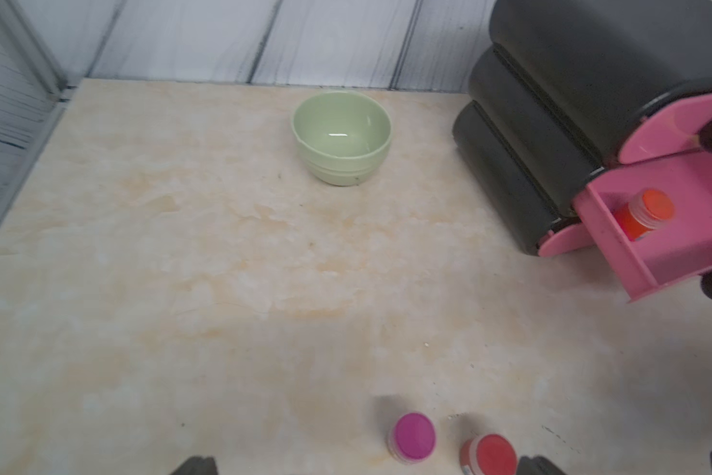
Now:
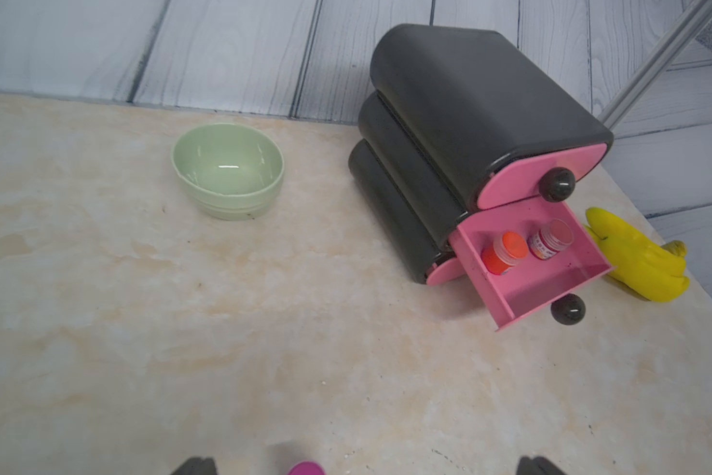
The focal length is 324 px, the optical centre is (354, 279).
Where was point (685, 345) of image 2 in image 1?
out of view
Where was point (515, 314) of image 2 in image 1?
[658, 282]
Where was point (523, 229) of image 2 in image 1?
[670, 187]
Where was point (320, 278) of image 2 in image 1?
[422, 244]
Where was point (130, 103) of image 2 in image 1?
[249, 83]
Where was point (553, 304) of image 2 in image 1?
[707, 277]
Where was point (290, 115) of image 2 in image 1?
[390, 86]
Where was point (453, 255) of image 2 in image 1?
[576, 220]
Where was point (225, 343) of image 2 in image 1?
[334, 298]
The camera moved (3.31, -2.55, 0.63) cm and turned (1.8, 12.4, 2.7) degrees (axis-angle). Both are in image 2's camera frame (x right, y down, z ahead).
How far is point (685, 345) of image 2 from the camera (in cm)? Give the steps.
Match in image 1: out of view, so can't triangulate
Depth by eye ~ 45.5 cm
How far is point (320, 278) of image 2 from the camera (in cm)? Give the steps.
Match in image 1: (422, 244)
Lens distortion: small
Corrected for the turn = (422, 244) rotated by (-1.8, -12.4, -2.7) degrees = (349, 253)
Parallax in x = 349 - 320 = 29 px
Pixels from centre = 349 - 354 = -5 px
Depth = (focal length * move right - pixels from centre * move ahead) / parallax = (324 * 3.31 - (-5) * 0.63) / 29 = (1072.44 - (-3.15)) / 29 = 1075.59 / 29 = 37.1 cm
